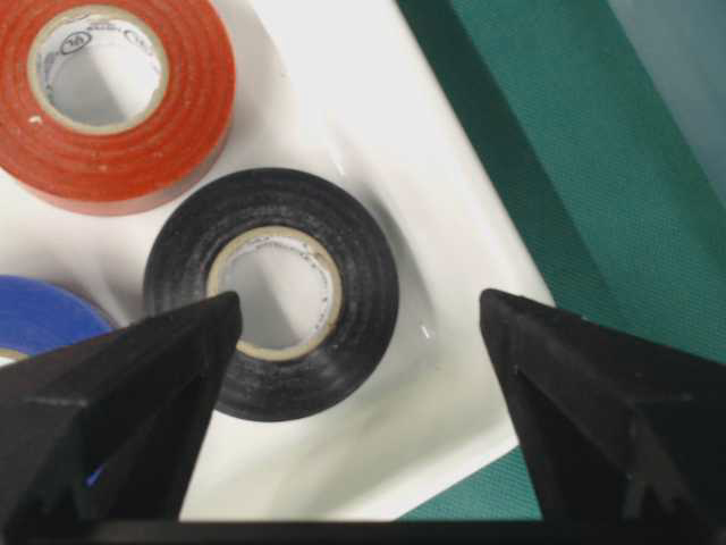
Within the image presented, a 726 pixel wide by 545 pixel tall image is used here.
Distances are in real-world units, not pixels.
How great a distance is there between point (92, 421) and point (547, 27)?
20.9 centimetres

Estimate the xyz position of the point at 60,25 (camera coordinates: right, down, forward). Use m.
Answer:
(-0.082, -0.071, 0.202)

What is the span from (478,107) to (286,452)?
12.4 centimetres

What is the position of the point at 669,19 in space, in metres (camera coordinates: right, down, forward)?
(0.105, -0.089, 0.248)

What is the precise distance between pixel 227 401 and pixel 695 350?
0.498 feet

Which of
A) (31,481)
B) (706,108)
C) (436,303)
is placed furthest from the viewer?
(706,108)

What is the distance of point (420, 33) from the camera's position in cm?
23.9

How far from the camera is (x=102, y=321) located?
193 millimetres

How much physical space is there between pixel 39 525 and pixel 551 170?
0.20 metres

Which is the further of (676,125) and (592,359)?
(676,125)

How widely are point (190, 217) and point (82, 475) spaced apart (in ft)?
0.39

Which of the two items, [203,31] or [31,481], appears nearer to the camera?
[31,481]

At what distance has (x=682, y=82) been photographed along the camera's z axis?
0.25 m

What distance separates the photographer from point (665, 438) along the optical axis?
7.9 centimetres

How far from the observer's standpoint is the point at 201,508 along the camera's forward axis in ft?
0.68

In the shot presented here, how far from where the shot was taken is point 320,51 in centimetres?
21.8

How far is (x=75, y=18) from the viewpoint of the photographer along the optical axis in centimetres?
20.3

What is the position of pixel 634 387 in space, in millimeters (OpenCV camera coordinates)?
(34, 13, 91)

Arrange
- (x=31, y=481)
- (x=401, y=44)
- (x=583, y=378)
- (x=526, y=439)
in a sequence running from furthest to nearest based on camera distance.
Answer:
(x=401, y=44) > (x=526, y=439) > (x=583, y=378) > (x=31, y=481)

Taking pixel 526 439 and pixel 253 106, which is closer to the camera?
pixel 526 439

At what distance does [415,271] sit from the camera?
0.22m

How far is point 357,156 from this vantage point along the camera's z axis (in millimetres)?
222

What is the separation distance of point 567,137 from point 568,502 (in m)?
0.15
